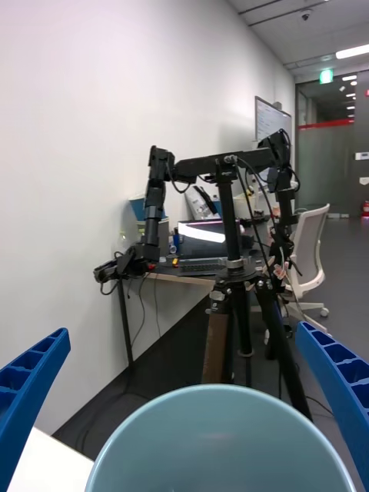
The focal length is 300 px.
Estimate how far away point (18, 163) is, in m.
1.246
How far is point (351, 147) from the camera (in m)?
5.676
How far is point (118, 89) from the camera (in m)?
1.729
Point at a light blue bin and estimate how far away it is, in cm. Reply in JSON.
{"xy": [211, 438], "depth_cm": 25.9}
